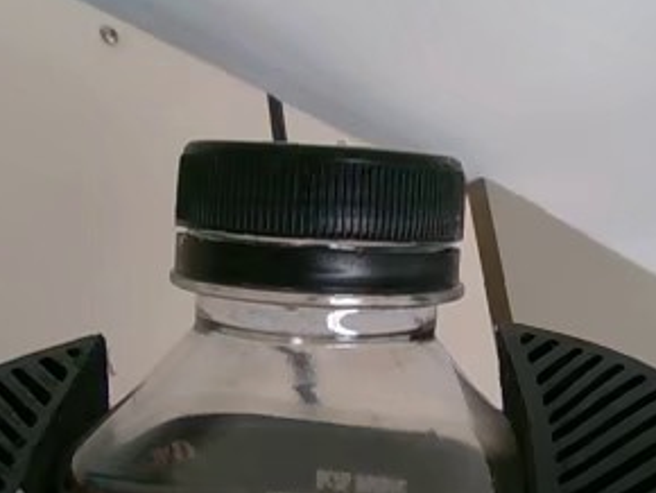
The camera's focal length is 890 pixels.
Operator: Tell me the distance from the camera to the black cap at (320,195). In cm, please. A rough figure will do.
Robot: 10 cm
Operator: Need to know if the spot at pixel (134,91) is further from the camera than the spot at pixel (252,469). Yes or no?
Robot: yes
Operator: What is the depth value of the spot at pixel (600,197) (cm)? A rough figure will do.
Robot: 91 cm
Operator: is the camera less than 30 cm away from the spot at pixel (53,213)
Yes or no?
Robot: no
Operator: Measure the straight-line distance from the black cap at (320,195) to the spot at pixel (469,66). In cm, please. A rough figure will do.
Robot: 63 cm
